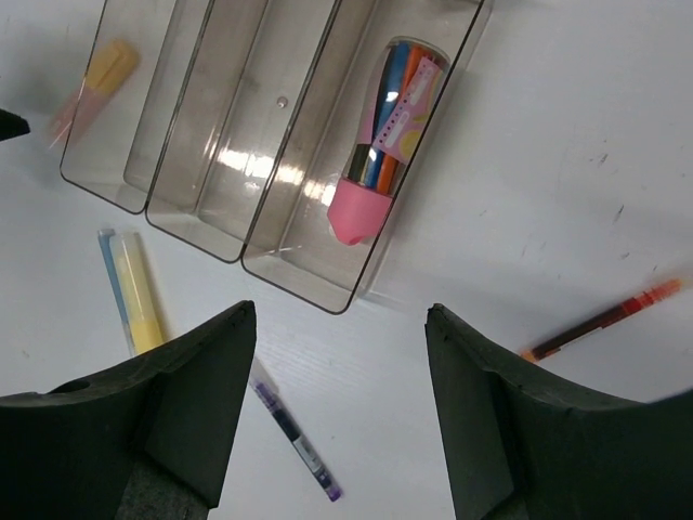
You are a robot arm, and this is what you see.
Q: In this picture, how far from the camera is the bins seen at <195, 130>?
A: 34.1 cm
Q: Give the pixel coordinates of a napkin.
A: I can't spot any napkin.
